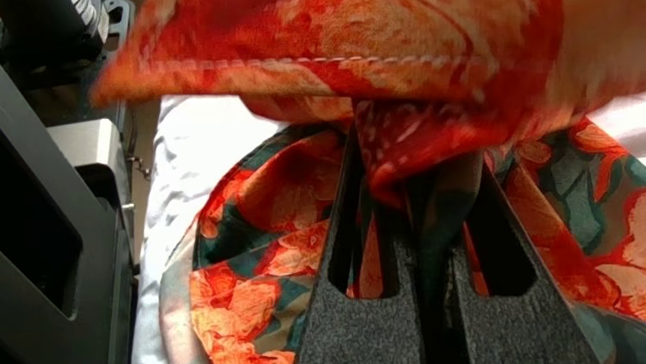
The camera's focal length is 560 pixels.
The estimated distance from the surface at (607,221) to the surface at (236,304) is 0.238 m.
Between the surface at (237,178) and the surface at (9,281), the nearer to the camera turns out to be the surface at (9,281).
From the viewpoint of this photo, the surface at (312,233) is 0.397 m away.
The distance between the camera and the surface at (230,121) comes out to 0.505 m.
The surface at (607,221) is at a depth of 0.308 m.
Of the surface at (101,33) and the surface at (236,304), the one with the larger depth is the surface at (101,33).
